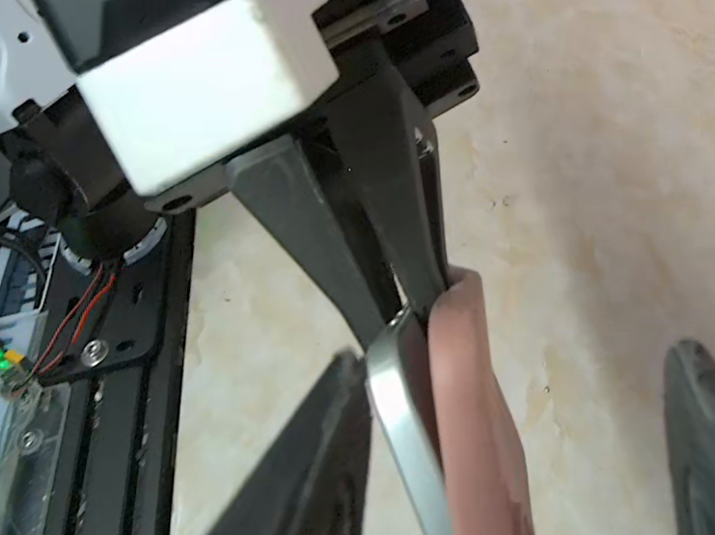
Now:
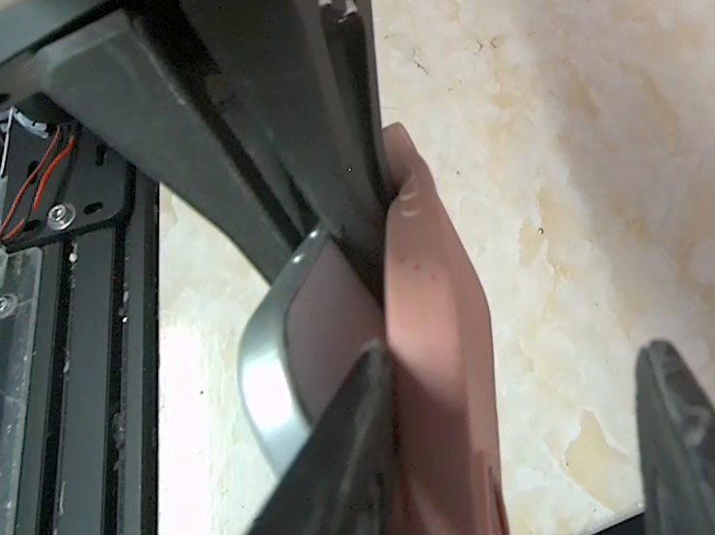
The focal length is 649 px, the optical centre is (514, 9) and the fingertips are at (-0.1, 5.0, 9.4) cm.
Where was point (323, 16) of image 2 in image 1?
[417, 148]
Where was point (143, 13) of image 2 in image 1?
[301, 137]
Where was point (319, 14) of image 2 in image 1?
[416, 146]
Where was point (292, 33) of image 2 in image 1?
[403, 155]
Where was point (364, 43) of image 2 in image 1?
[435, 175]
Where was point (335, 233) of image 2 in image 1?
[417, 311]
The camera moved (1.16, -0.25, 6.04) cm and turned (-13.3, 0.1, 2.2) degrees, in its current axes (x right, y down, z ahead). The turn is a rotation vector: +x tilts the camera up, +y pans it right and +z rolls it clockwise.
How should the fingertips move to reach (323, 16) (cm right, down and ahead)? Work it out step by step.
Same point in image 1: (417, 148)
Lens distortion: small
Corrected for the turn = (417, 148) rotated by (13.3, -0.1, -2.2) degrees = (420, -1)
Parallax in x = 420 − 323 = 97 px
Pixels from centre = 420 − 514 = -94 px
Depth = (focal length × move right − pixels from centre × move ahead) ÷ parallax = (649 × 1.16 − (-94) × 6.04) ÷ 97 = (752.84 − (-567.76)) ÷ 97 = 1320.6 ÷ 97 = 13.6 cm
Right of the camera = (x − centre x) × depth ÷ focal length = (323 − 514) × 13.6 ÷ 649 = -4.0 cm
Down from the camera = (y − centre y) × depth ÷ focal length = (16 − 9) × 13.6 ÷ 649 = 0.1 cm
Offset = (right, down, depth) − fingertips = (-4.0, 0.1, 13.6) − (-0.1, 5.0, 9.4) = (-3.9, -4.9, 4.2) cm
Is that point where the fingertips would close? no
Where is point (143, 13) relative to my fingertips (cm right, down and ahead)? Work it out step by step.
Same point in image 1: (301, 137)
Lens distortion: small
Corrected for the turn = (301, 137) rotated by (13.3, -0.1, -2.2) degrees = (306, -7)
Parallax in x = 306 − 143 = 163 px
Pixels from centre = 306 − 514 = -208 px
Depth = (focal length × move right − pixels from centre × move ahead) ÷ parallax = (649 × 1.16 − (-208) × 6.04) ÷ 163 = (752.84 − (-1256.32)) ÷ 163 = 2009.16 ÷ 163 = 12.3 cm
Right of the camera = (x − centre x) × depth ÷ focal length = (143 − 514) × 12.3 ÷ 649 = -7.0 cm
Down from the camera = (y − centre y) × depth ÷ focal length = (13 − 9) × 12.3 ÷ 649 = 0.1 cm
Offset = (right, down, depth) − fingertips = (-7.0, 0.1, 12.3) − (-0.1, 5.0, 9.4) = (-6.9, -4.9, 2.9) cm
Is that point where the fingertips would close? no
